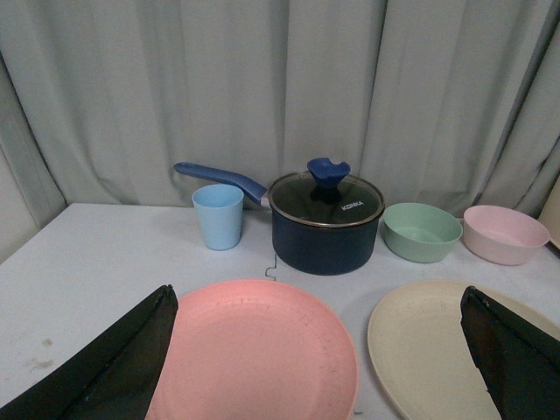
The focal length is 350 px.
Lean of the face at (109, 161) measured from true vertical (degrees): 5
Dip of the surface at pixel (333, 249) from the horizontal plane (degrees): 85
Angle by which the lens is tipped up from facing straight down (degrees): 59
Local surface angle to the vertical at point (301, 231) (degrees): 8
